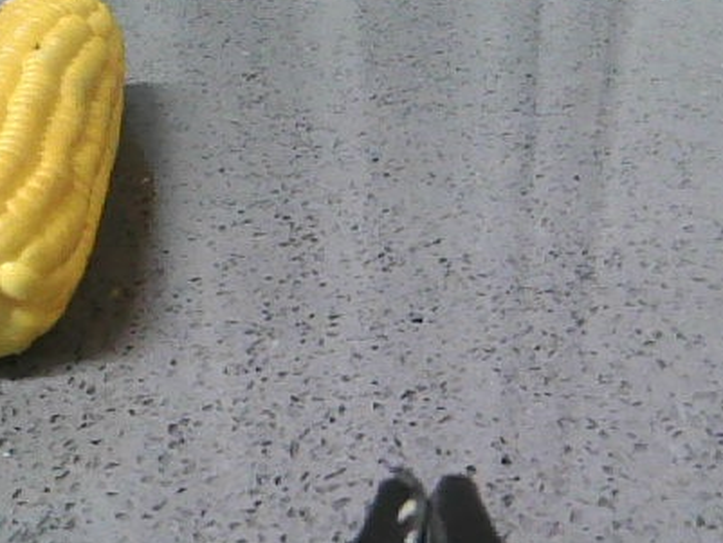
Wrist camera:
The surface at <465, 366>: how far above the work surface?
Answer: About 0.0 in
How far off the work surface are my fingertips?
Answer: About 1.5 in
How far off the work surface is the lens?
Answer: About 5.3 in
